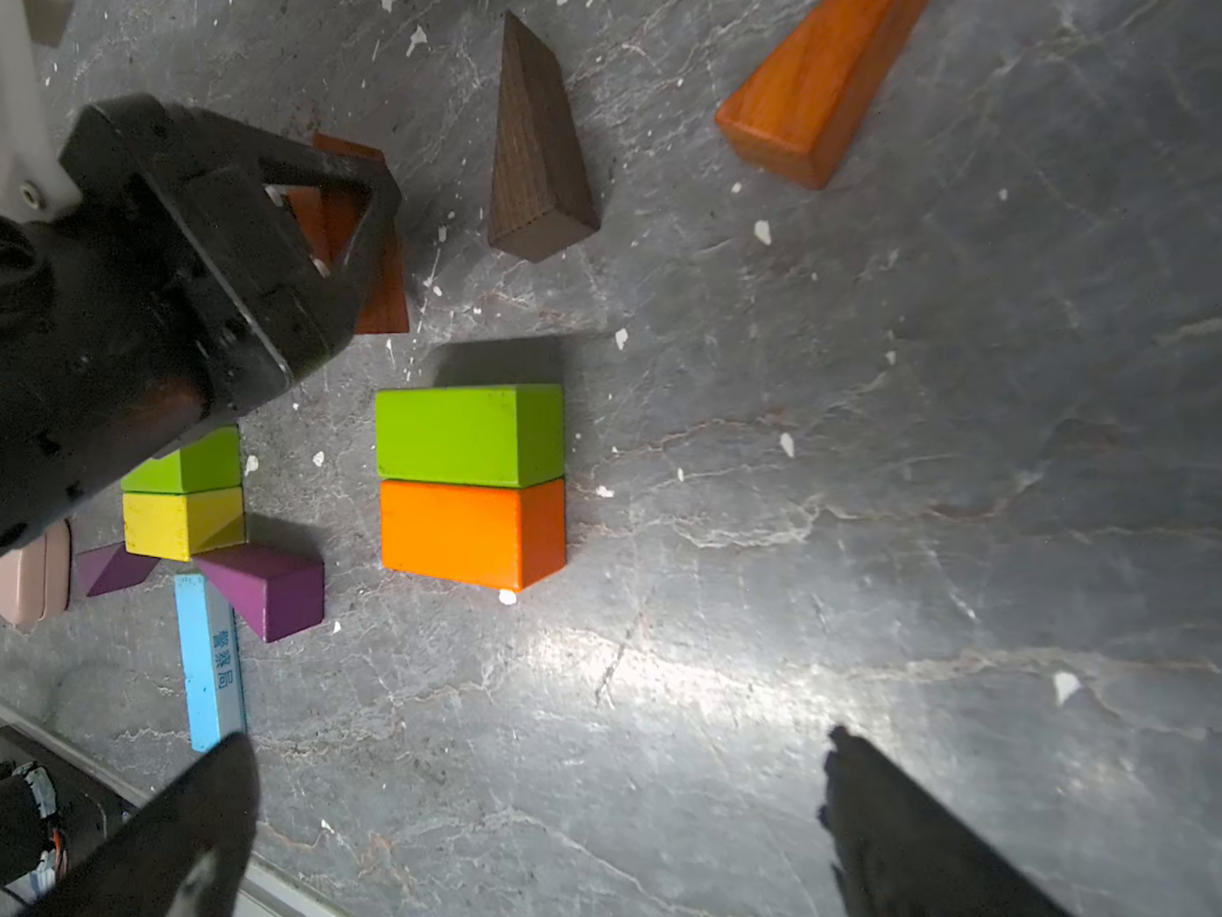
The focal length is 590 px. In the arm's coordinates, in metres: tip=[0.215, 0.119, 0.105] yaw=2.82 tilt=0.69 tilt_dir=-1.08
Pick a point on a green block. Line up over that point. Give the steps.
Green block: pixel (474, 436)
Spot straight below the gripper: (720, 603)
Offset right in the picture ~ -0.069 m
Offset up in the picture ~ 0.046 m
Picture right, in the arm's axes = (cos(yaw), sin(yaw)) = (cos(2.82), sin(2.82)) = (-0.949, 0.316)
Picture up, in the arm's axes = (-sin(yaw), cos(yaw)) = (-0.316, -0.949)
Move = offset right * picture right + offset up * picture up = -0.069 * (-0.949, 0.316) + 0.046 * (-0.316, -0.949) = (0.051, -0.065) m
Target = tip + move = (0.215, 0.119) + (0.051, -0.065) = (0.266, 0.054) m
Length of the move = sqrt(0.051**2 + (-0.065)**2) = 0.083 m
Lined up before moving (within 0.02 m)? 0.083 >= 0.02, so no
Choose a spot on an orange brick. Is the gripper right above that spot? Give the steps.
Orange brick: pixel (474, 535)
Spot straight below the gripper: (720, 603)
Offset right in the picture ~ -0.069 m
Offset up in the picture ~ 0.017 m
Picture right, in the arm's axes = (cos(yaw), sin(yaw)) = (cos(2.82), sin(2.82)) = (-0.949, 0.316)
Picture up, in the arm's axes = (-sin(yaw), cos(yaw)) = (-0.316, -0.949)
Move = offset right * picture right + offset up * picture up = -0.069 * (-0.949, 0.316) + 0.017 * (-0.316, -0.949) = (0.060, -0.038) m
Target = tip + move = (0.215, 0.119) + (0.060, -0.038) = (0.275, 0.081) m
Length of the move = sqrt(0.060**2 + (-0.038)**2) = 0.071 m
Lined up (within 0.02 m)? 0.071 >= 0.02, so no
